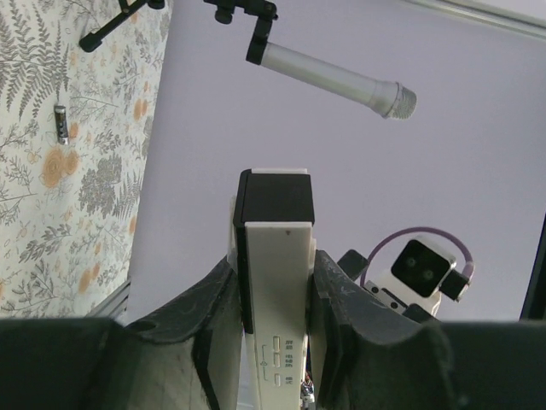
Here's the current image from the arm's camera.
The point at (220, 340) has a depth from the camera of 8 cm.
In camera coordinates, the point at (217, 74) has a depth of 80 cm.
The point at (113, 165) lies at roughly 60 cm from the camera.
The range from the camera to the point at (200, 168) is 81 cm.
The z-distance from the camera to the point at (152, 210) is 81 cm.
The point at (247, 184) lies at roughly 11 cm from the camera.
